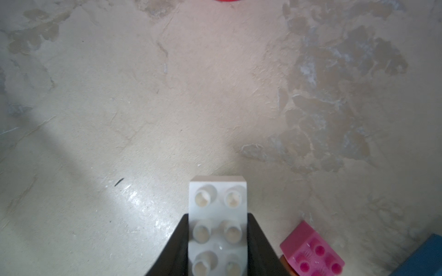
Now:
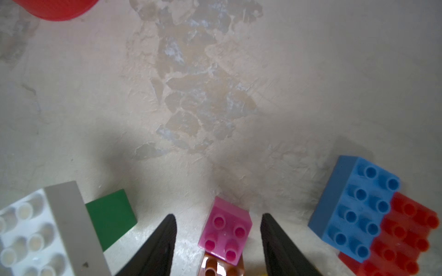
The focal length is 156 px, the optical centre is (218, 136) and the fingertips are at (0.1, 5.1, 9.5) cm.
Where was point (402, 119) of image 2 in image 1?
out of view
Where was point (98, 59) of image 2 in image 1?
[236, 49]
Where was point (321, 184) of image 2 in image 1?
[406, 252]
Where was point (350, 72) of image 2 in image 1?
out of view
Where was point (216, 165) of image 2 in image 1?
[313, 192]
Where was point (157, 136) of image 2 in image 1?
[267, 142]
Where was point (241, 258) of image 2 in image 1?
out of view
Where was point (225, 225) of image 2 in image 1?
[324, 256]
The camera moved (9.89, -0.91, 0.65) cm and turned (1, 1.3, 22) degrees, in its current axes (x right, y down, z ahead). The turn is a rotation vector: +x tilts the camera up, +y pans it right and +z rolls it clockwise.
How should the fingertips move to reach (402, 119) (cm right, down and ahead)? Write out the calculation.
Same point in image 1: out of view, so can't triangulate
Estimated depth ≈ 13.3 cm
Right of the camera = (x − centre x) × depth / focal length = (402 − 218) × 13.3 / 156 = 15.7 cm
Down from the camera = (y − centre y) × depth / focal length = (119 − 136) × 13.3 / 156 = -1.4 cm
Offset = (right, down, depth) − fingertips = (15.7, -1.4, 13.3) − (0.1, 5.1, 9.5) = (15.6, -6.5, 3.8) cm
Between the fingers? no
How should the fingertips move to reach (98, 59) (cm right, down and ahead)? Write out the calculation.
Same point in image 1: (236, 49)
Lens distortion: small
Without the rotation = (236, 49) rotated by (-1, -1.3, -22) degrees = (199, 53)
Shift in x = 199 − 98 = 101 px
Pixels from centre = 199 − 218 = -19 px
Depth = (focal length × move right − pixels from centre × move ahead) / shift = (156 × 9.89 − (-19) × 0.65) / 101 = (1542.84 − (-12.35)) / 101 = 1555.19 / 101 = 15.4 cm
Right of the camera ≈ -11.9 cm
Down from the camera ≈ -7.1 cm
Offset = (right, down, depth) − fingertips = (-11.9, -7.1, 15.4) − (0.1, 5.1, 9.5) = (-12.0, -12.2, 5.9) cm
Between the fingers? no
